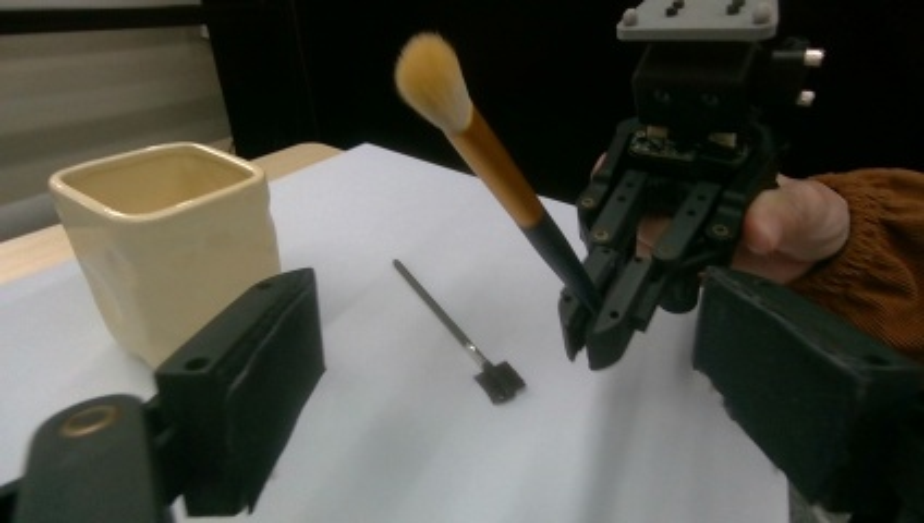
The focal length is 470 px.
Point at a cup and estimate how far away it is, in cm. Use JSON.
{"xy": [162, 260], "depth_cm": 22.5}
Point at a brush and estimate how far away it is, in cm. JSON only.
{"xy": [428, 70], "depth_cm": 6.6}
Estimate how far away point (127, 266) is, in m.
0.224
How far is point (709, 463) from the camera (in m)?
0.261
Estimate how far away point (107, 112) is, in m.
1.300
